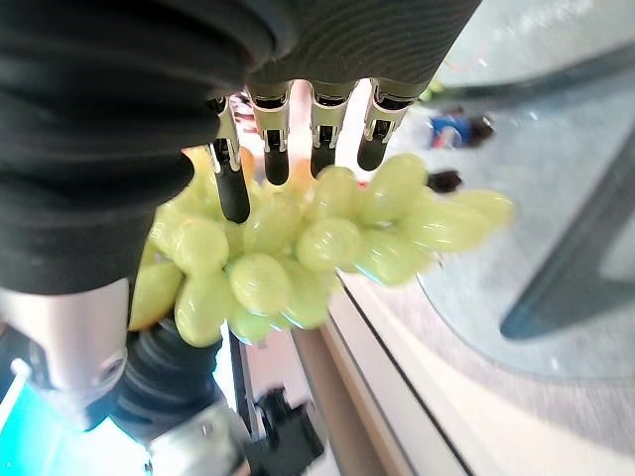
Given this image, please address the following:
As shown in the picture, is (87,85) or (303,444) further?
(303,444)

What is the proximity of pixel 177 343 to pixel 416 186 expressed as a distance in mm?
111

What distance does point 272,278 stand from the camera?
0.344ft

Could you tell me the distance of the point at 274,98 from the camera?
0.115m

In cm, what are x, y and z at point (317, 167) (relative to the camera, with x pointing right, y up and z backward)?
(0.8, 4.8, -17.0)

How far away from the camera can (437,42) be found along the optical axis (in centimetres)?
7.7

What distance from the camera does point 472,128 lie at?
1.818 feet

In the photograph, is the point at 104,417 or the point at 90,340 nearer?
the point at 90,340

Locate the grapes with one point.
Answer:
(301, 248)

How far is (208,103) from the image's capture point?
6.7cm

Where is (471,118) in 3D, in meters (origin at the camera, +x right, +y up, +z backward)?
(0.297, 0.243, -0.553)

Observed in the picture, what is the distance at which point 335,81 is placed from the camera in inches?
3.73

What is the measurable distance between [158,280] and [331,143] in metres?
0.105

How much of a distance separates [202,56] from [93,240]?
0.044 m

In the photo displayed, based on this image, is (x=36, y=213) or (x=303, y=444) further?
(x=303, y=444)

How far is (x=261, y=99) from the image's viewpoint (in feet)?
0.380

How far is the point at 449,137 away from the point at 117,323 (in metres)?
0.608

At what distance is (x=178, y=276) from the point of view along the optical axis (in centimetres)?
12.7
